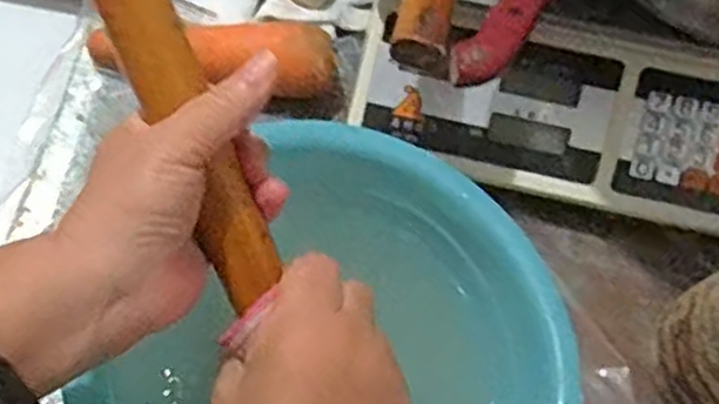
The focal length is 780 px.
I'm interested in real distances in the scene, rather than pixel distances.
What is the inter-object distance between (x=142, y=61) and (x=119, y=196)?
60 mm

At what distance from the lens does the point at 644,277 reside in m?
0.592

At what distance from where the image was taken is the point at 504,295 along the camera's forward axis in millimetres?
481

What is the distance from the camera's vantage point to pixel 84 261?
29.1 cm

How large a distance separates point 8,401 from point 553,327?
1.023 feet

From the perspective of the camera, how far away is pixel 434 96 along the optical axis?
1.874 feet

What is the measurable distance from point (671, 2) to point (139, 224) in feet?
1.263

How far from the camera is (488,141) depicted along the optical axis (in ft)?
1.880

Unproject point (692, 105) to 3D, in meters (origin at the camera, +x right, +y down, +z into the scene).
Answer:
(0.221, -0.064, 0.587)

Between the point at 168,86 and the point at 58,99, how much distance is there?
30.3 centimetres

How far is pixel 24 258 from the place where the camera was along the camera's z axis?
290 millimetres

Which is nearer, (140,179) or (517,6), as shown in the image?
(140,179)

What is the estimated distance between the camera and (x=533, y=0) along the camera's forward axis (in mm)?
516

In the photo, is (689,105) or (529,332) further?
(689,105)

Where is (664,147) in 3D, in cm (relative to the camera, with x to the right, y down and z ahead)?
(20.3, -3.5, 58.4)

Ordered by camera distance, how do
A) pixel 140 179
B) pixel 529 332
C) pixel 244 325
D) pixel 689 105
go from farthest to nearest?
pixel 689 105 > pixel 529 332 > pixel 244 325 > pixel 140 179

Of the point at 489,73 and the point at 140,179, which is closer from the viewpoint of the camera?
the point at 140,179

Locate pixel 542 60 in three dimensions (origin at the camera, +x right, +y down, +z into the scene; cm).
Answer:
(12.0, -9.5, 57.2)

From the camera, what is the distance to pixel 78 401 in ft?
1.297

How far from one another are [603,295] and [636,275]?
0.033m

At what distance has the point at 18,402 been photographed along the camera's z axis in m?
0.247

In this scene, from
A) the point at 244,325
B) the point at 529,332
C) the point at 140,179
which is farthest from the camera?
the point at 529,332
